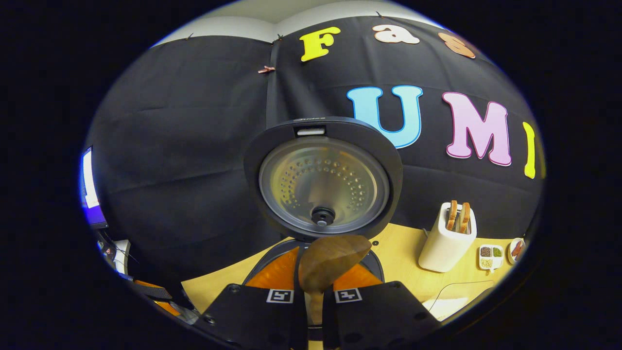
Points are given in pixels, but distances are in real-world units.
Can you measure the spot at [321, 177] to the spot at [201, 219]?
My estimate is 95.8 cm.

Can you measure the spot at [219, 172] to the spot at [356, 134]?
My estimate is 92.9 cm.

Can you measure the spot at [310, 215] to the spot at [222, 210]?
My estimate is 87.1 cm.

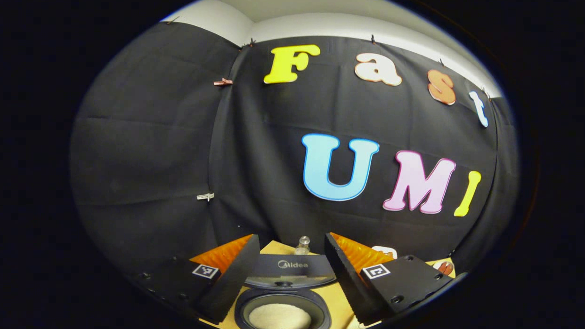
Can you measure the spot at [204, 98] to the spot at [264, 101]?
My estimate is 31.9 cm.

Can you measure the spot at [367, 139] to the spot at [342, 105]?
My estimate is 19.3 cm.

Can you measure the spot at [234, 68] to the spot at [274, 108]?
My estimate is 43.7 cm.

